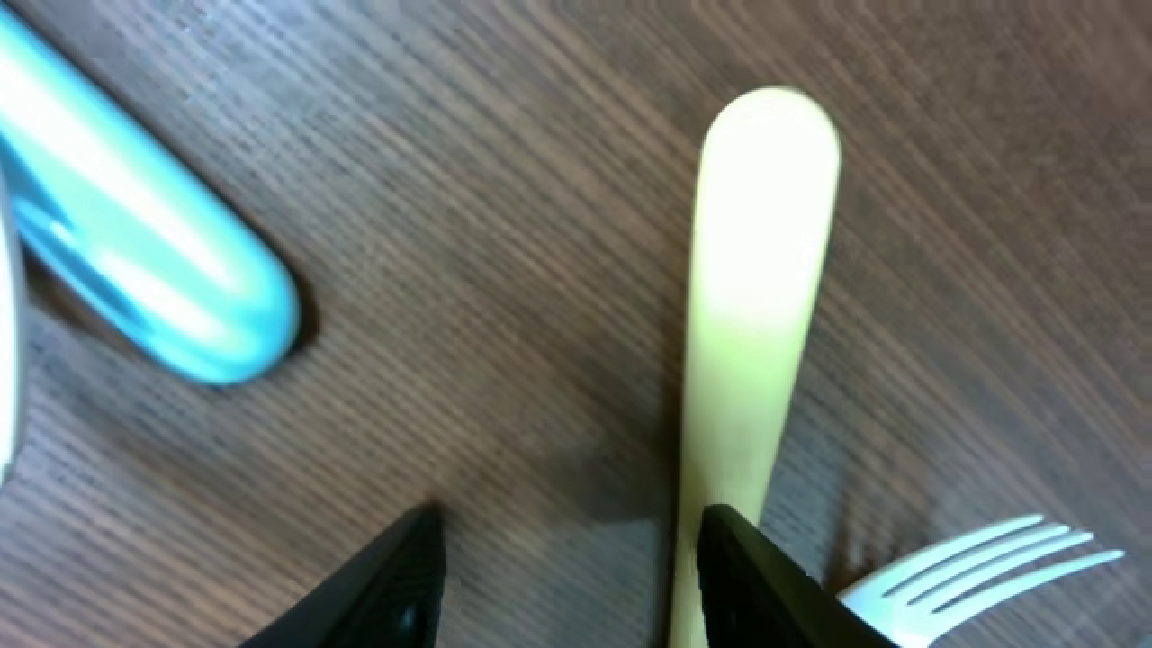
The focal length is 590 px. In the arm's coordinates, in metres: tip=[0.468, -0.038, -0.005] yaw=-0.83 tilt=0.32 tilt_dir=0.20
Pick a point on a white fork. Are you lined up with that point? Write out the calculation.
White fork: at (902, 594)
Where the gripper would land: (564, 512)
Gap right in the image ≈ 0.069 m
Gap up in the image ≈ -0.022 m
Image right, in the arm's axes = (cos(yaw), sin(yaw)) = (cos(-0.83), sin(-0.83)) = (0.675, -0.738)
Image up, in the arm's axes = (-sin(yaw), cos(yaw)) = (0.738, 0.675)
Move = gap right · image right + gap up · image up = 0.069 · (0.675, -0.738) + (-0.022) · (0.738, 0.675) = (0.030, -0.066) m
New position = tip + move = (0.468, -0.038) + (0.030, -0.066) = (0.498, -0.104) m
Length of the move = √(0.030² + (-0.066)²) = 0.072 m
Lined up (within 0.02 m)? 0.072 ≥ 0.02, so no
